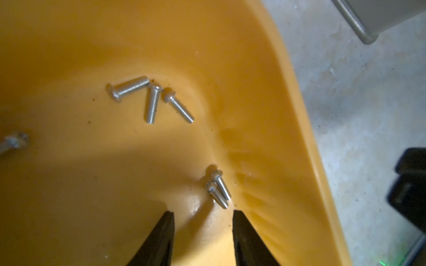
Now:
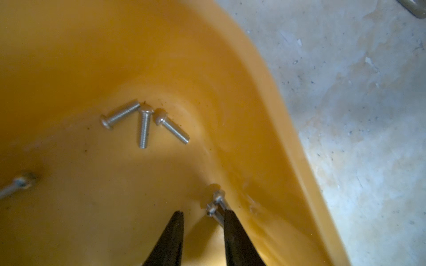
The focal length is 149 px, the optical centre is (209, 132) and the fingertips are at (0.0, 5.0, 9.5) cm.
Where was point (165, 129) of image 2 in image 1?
[171, 107]
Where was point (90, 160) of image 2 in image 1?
[94, 131]
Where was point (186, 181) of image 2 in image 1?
[188, 159]
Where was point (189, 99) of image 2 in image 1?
[197, 82]
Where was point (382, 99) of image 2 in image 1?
[340, 102]
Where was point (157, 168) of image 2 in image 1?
[162, 144]
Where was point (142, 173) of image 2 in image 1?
[147, 147]
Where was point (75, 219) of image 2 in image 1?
[75, 191]
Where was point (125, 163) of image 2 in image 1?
[131, 136]
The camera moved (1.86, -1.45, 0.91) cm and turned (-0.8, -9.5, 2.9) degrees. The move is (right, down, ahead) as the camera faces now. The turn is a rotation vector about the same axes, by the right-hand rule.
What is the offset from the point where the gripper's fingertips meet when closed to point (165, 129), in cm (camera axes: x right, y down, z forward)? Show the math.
In image 1: (171, 107)
Lens distortion: small
Without the rotation = (171, 107) rotated by (0.8, 9.5, -2.9) degrees = (195, 107)
Parallax in x = 195 − 165 = 30 px
Pixels from centre = 195 − 209 = -14 px
Depth = (focal length × move right − pixels from centre × move ahead) ÷ parallax = (149 × 1.86 − (-14) × 0.91) ÷ 30 = (277.14 − (-12.74)) ÷ 30 = 289.88 ÷ 30 = 9.7 cm
Right of the camera = (x − centre x) × depth ÷ focal length = (165 − 209) × 9.7 ÷ 149 = -2.9 cm
Down from the camera = (y − centre y) × depth ÷ focal length = (129 − 132) × 9.7 ÷ 149 = -0.2 cm
Offset = (right, down, depth) − fingertips = (-2.9, -0.2, 9.7) − (0.0, 5.0, 9.5) = (-2.9, -5.2, 0.2) cm
Is that point where the fingertips would close? no
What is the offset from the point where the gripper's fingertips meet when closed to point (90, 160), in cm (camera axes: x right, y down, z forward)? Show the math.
In image 1: (94, 131)
Lens distortion: small
Without the rotation = (94, 131) rotated by (0.8, 9.5, -2.9) degrees = (129, 134)
Parallax in x = 129 − 90 = 39 px
Pixels from centre = 129 − 209 = -80 px
Depth = (focal length × move right − pixels from centre × move ahead) ÷ parallax = (149 × 1.86 − (-80) × 0.91) ÷ 39 = (277.14 − (-72.8)) ÷ 39 = 349.94 ÷ 39 = 9.0 cm
Right of the camera = (x − centre x) × depth ÷ focal length = (90 − 209) × 9.0 ÷ 149 = -7.2 cm
Down from the camera = (y − centre y) × depth ÷ focal length = (160 − 132) × 9.0 ÷ 149 = 1.7 cm
Offset = (right, down, depth) − fingertips = (-7.2, 1.7, 9.0) − (0.0, 5.0, 9.5) = (-7.2, -3.3, -0.5) cm
Is that point where the fingertips would close? no
